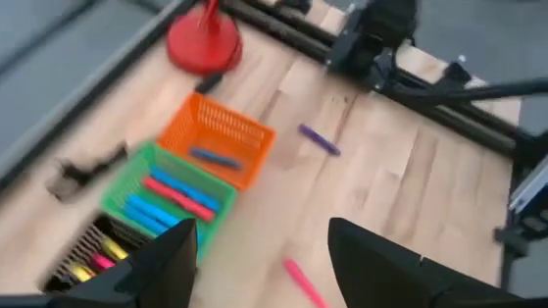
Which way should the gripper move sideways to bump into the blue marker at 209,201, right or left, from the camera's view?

left

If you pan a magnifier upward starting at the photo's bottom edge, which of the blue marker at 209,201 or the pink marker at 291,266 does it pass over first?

the pink marker

